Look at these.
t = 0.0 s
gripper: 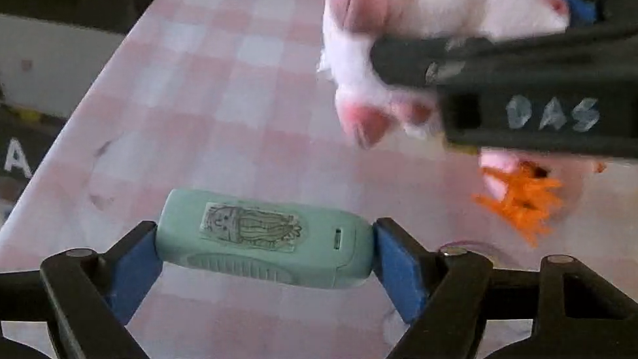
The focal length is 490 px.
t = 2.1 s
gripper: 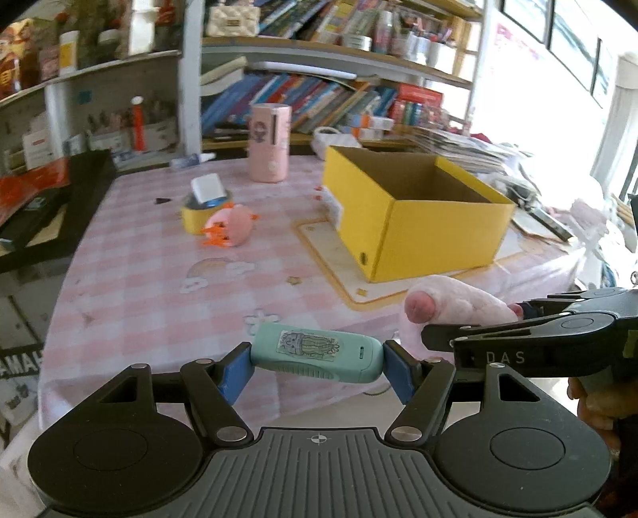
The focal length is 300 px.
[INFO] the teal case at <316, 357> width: 2.3cm
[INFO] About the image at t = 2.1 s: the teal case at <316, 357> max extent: 6.2cm
